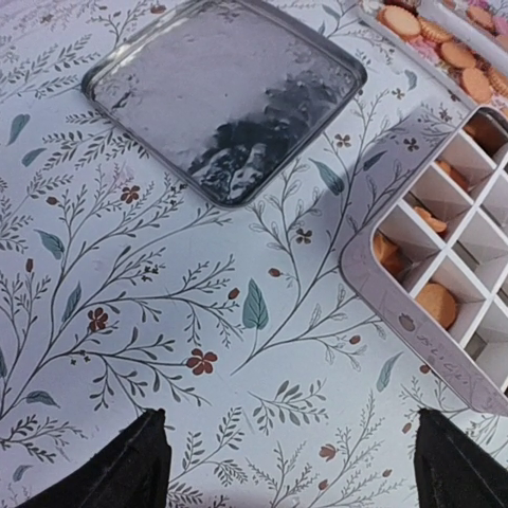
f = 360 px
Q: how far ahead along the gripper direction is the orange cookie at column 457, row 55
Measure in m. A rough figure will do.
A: approx. 0.31 metres
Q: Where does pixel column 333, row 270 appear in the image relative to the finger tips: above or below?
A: above
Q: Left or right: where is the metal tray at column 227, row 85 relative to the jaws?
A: left
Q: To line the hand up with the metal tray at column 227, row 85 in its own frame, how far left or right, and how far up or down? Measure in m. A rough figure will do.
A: left 0.05 metres, then up 0.09 metres
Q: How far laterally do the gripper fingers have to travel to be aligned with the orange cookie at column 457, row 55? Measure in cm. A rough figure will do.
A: right 17 centimetres
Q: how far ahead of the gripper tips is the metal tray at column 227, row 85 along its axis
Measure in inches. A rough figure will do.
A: approx. 9 inches
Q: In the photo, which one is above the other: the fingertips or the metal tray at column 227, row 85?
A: the metal tray at column 227, row 85
